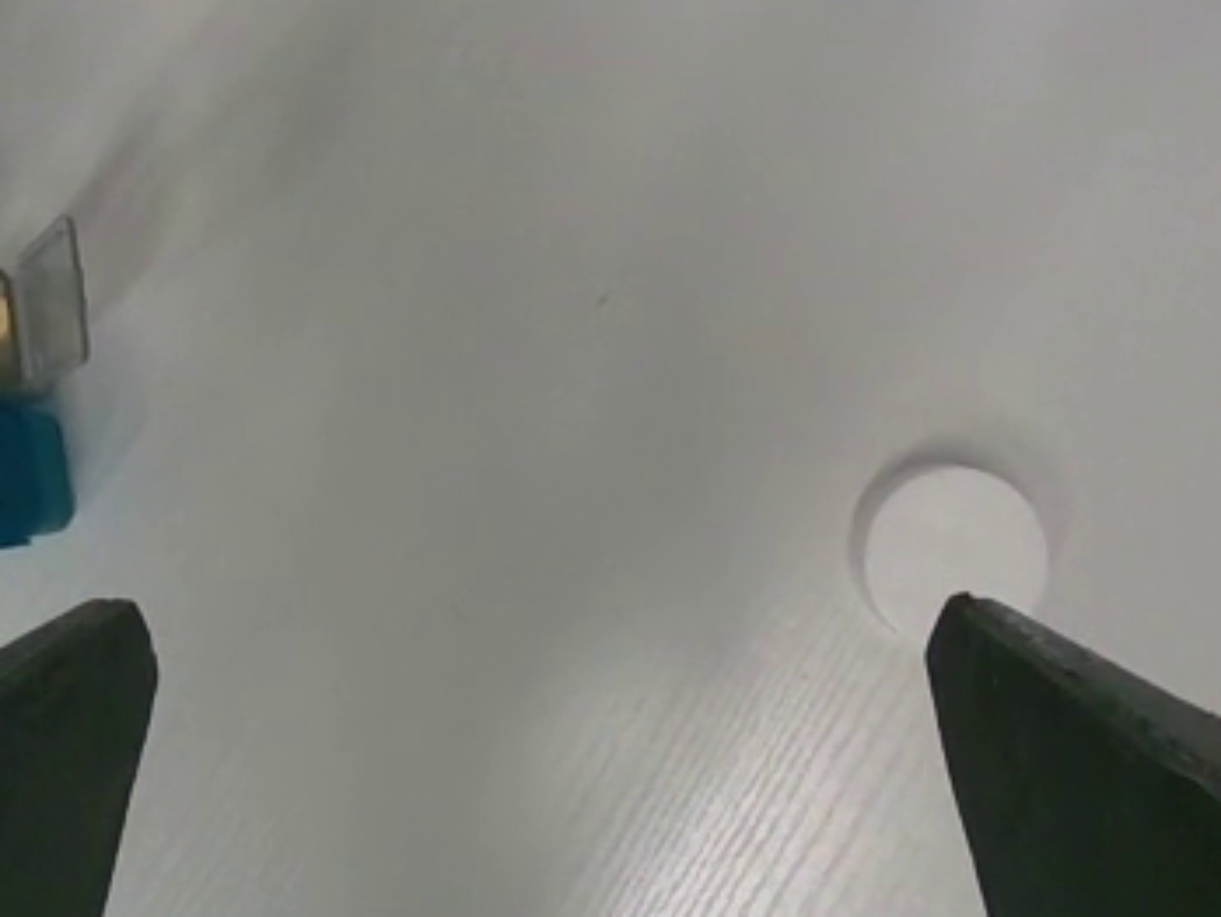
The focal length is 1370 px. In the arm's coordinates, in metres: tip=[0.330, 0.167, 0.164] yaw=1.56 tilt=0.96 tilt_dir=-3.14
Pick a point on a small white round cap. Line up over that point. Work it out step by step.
Small white round cap: pixel (953, 537)
Going straight down, the gripper lands at: (559, 599)
Offset right in the image ≈ 0.084 m
Offset up in the image ≈ 0.014 m
Image right, in the arm's axes = (cos(yaw), sin(yaw)) = (cos(1.56), sin(1.56)) = (0.011, 1.000)
Image up, in the arm's axes = (-sin(yaw), cos(yaw)) = (-1.000, 0.011)
Move = offset right * image right + offset up * image up = 0.084 * (0.011, 1.000) + 0.014 * (-1.000, 0.011) = (-0.013, 0.084) m
Target = tip + move = (0.330, 0.167) + (-0.013, 0.084) = (0.317, 0.251) m
Length of the move = sqrt((-0.013)^2 + 0.084^2) = 0.085 m
Lined up before moving (within 0.02 m)? 0.085 >= 0.02, so no
